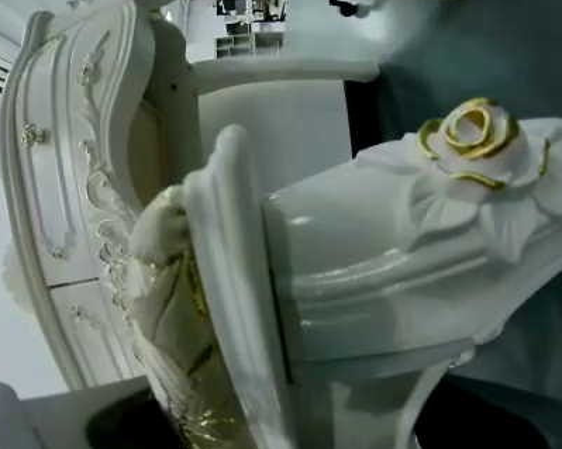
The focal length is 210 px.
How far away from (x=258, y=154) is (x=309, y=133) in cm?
16.2

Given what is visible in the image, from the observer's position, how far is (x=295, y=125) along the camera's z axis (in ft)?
2.055

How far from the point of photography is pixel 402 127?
537mm

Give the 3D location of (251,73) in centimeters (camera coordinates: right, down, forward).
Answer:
(-8.8, -42.8, 56.6)

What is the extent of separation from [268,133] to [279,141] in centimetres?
4.1

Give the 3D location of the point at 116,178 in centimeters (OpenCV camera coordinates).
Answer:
(-18.6, -5.9, 21.7)

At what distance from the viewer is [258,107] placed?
0.616m

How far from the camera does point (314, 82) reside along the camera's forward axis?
0.619 metres

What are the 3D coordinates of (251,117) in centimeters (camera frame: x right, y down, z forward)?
(-8.8, -31.4, 61.7)

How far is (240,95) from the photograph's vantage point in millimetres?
610

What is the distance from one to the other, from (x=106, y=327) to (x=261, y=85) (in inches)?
27.20

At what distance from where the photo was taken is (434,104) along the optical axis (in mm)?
404

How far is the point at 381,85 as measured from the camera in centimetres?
59.4

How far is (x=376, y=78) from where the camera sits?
1.986 feet

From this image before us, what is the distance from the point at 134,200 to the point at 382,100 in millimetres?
704

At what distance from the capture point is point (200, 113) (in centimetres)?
59.9

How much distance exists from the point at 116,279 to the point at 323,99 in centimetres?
68.4
